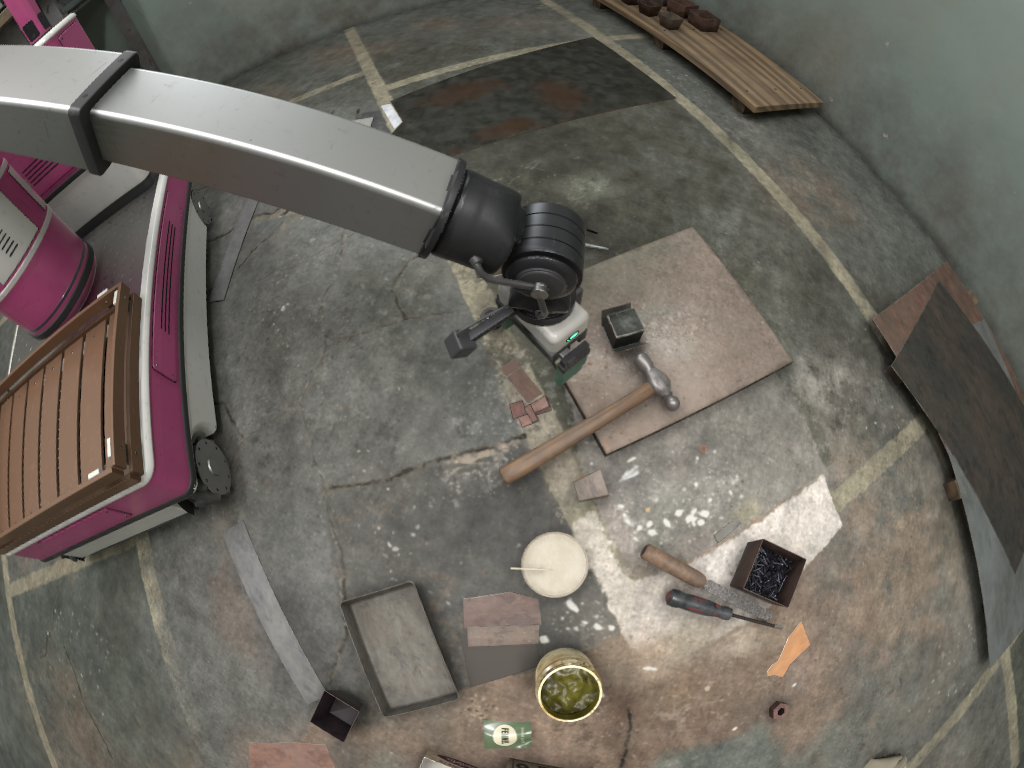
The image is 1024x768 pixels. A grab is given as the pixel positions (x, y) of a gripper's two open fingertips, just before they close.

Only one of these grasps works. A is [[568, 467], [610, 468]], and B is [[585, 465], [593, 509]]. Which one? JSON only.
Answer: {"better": "B", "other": "slips"}

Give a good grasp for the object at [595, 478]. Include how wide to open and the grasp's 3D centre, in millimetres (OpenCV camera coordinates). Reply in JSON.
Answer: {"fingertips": [[568, 494], [607, 482]], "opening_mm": 65, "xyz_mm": [119, 164, 679]}

